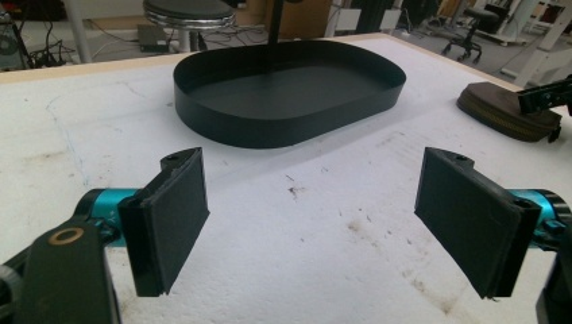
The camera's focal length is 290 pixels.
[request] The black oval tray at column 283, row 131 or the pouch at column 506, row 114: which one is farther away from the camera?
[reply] pouch
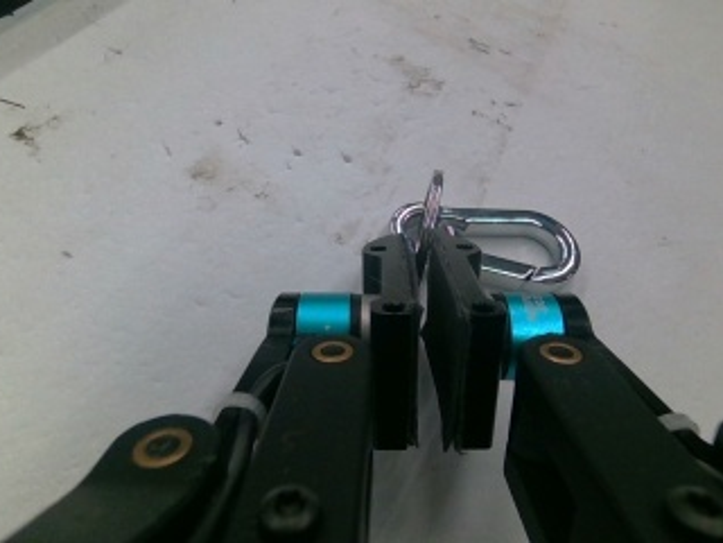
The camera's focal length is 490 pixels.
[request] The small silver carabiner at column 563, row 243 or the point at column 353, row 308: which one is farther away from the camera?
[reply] small silver carabiner at column 563, row 243
